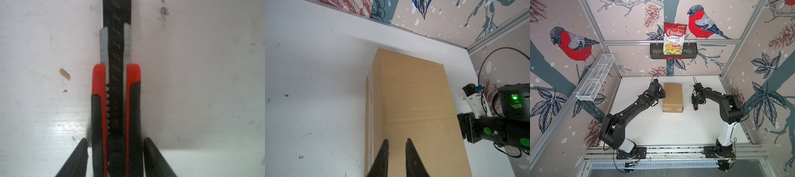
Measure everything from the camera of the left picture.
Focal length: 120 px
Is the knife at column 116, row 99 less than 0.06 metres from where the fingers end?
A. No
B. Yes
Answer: B. Yes
